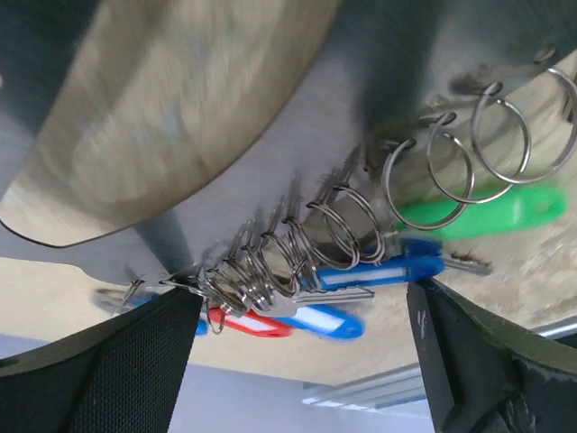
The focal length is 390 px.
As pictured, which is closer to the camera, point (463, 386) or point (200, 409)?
point (463, 386)

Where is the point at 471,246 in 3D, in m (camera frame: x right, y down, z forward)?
(0.064, 0.010, 0.128)

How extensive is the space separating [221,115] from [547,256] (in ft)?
0.404

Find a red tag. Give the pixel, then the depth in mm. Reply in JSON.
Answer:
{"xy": [253, 322], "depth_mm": 177}

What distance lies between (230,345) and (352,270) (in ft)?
0.397

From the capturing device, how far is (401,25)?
66mm

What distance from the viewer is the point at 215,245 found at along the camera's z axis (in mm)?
130

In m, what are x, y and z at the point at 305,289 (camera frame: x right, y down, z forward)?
(0.007, 0.027, 0.144)

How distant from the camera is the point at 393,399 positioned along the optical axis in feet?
1.019

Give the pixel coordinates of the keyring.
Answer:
(282, 261)

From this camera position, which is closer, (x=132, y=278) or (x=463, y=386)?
(x=463, y=386)

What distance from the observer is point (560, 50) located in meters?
0.067

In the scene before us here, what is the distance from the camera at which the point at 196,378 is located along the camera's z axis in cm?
27.9

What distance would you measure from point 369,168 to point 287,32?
39mm

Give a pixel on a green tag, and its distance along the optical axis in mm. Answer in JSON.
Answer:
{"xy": [492, 209], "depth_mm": 106}

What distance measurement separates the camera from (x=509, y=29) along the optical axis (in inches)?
2.53

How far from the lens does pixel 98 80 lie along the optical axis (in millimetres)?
82

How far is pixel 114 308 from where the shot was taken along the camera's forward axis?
184mm

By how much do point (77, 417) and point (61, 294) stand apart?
11.5cm

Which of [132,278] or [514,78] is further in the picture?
[132,278]
